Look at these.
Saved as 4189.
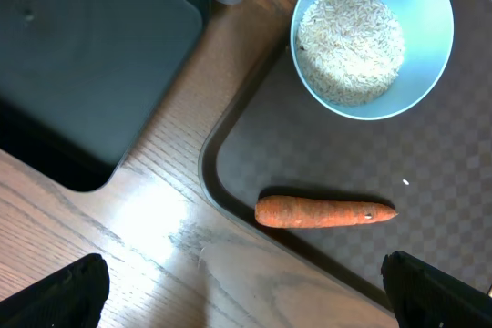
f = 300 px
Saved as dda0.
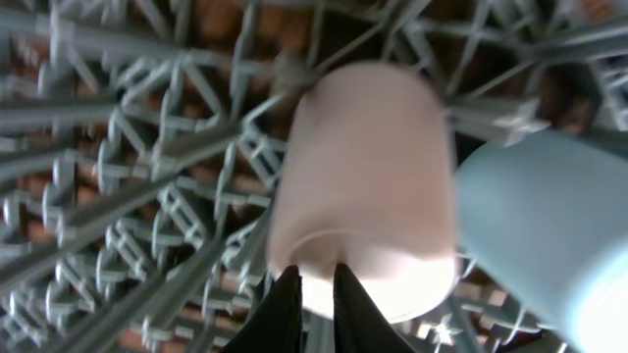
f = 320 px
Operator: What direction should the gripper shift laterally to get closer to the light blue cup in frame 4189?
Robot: Right
